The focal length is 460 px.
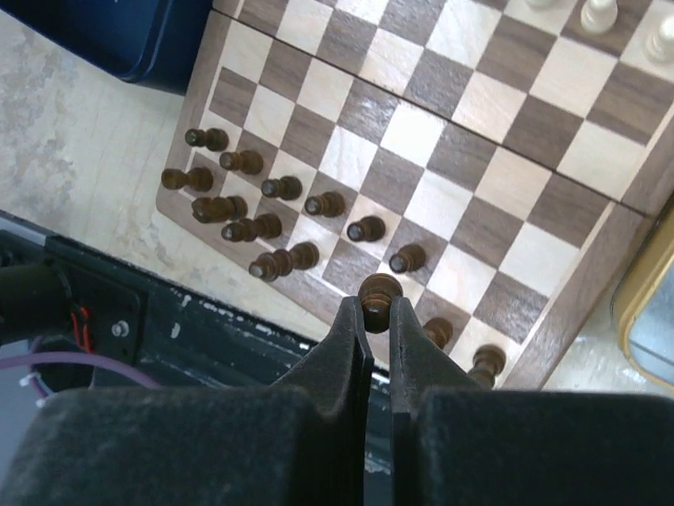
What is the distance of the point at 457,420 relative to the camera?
0.032 m

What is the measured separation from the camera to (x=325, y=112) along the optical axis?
0.275 m

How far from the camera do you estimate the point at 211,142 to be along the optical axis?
0.305 meters

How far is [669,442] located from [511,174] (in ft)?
0.719

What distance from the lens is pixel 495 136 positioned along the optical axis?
0.761ft

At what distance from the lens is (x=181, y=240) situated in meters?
0.374

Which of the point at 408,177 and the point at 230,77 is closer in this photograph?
the point at 408,177

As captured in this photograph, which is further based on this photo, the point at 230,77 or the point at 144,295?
the point at 144,295

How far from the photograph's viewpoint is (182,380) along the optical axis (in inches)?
15.07

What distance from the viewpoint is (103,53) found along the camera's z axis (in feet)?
1.228

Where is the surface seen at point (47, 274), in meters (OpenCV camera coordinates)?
(-0.245, 0.019, 0.413)

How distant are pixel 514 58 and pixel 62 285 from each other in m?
0.397

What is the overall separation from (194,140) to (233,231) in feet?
0.219

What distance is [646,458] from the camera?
0.029 metres

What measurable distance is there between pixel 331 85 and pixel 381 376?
0.222m

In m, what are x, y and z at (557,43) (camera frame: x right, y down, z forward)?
(0.108, -0.102, 0.214)

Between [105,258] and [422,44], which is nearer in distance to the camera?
[422,44]
